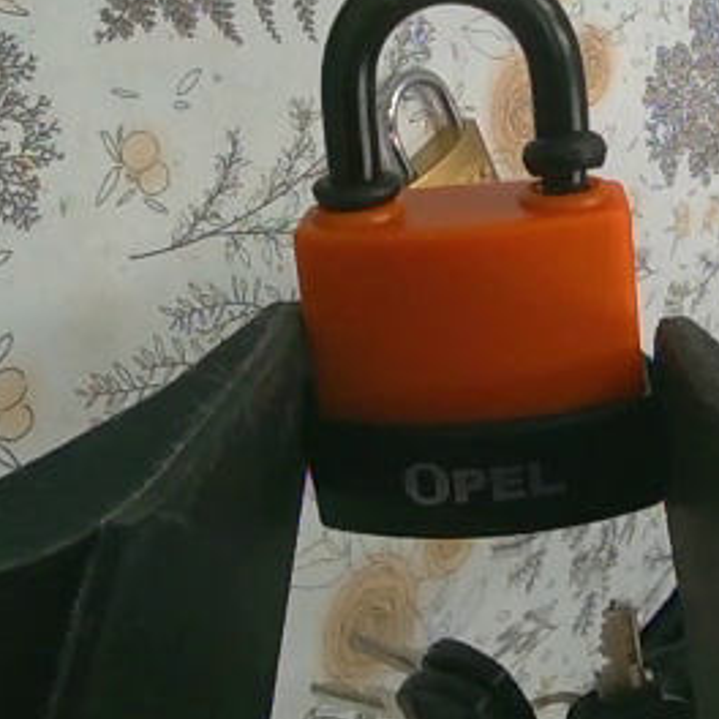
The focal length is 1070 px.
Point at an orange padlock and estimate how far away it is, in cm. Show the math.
Position in the image: (469, 311)
Opposite edges: (298, 267), (629, 219)
Size in the image = √((629 − 298)² + (267 − 219)²) = 334 px
Physical size ≈ 4.0 cm
Distance = focal length × physical size ÷ size in the image = 1070 × 4.0 ÷ 334 = 12.8 cm
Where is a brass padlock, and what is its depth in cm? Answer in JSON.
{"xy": [456, 156], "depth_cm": 32.4}
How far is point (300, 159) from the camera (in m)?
0.29
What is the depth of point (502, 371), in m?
0.13
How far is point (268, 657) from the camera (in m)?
0.12
